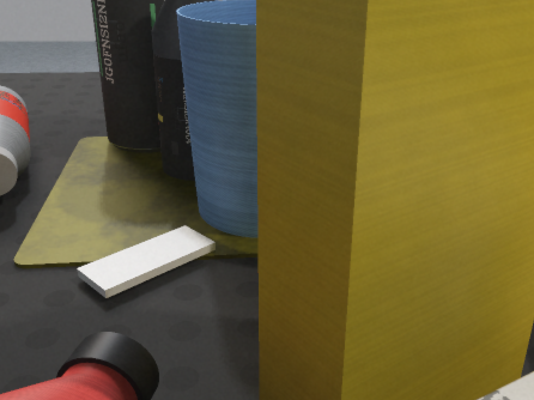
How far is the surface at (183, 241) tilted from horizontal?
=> 0 deg.
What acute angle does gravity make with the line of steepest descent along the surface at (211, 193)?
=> 3 deg.
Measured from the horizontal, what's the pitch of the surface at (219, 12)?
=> 88 deg.
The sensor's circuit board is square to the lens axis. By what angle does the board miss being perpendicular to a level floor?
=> 25 deg.
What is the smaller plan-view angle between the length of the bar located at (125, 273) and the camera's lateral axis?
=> 44 deg.
